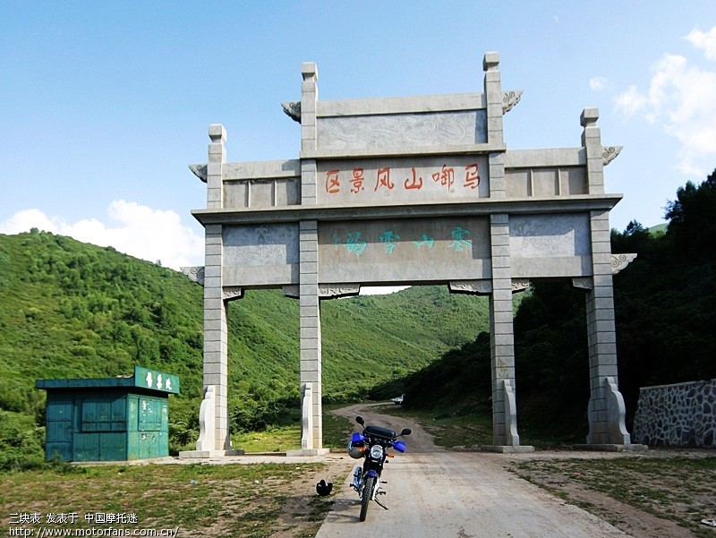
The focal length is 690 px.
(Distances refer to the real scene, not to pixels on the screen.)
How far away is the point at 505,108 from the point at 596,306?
17.9ft

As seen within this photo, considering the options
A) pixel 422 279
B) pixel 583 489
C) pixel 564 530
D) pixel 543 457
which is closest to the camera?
pixel 564 530

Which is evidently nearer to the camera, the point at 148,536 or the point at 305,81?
the point at 148,536

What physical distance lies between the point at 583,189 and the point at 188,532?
1344cm

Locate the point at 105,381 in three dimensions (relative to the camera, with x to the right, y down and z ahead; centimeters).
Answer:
(-535, 239, 1466)

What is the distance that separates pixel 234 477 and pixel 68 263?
37.8 metres

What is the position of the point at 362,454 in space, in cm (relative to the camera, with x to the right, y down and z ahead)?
(6, 215, 802)

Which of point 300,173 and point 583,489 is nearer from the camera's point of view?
point 583,489

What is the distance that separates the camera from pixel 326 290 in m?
17.2

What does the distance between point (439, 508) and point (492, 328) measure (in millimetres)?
9490

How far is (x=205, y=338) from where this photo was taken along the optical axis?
17047 mm

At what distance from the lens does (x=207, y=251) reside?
17547mm

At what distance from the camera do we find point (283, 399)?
35.2 metres

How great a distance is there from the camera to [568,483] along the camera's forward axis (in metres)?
10.1

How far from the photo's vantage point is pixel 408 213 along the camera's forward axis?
1717cm

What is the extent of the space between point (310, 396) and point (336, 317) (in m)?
53.9

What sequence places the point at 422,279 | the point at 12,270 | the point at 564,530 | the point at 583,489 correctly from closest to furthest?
the point at 564,530 < the point at 583,489 < the point at 422,279 < the point at 12,270

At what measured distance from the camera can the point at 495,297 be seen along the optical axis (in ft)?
55.1

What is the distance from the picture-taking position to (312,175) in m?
17.5

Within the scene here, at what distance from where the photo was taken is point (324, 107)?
58.4 ft

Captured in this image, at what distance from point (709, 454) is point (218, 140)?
13.4 metres

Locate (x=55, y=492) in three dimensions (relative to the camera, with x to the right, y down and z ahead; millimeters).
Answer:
(-4405, 3253, 10062)
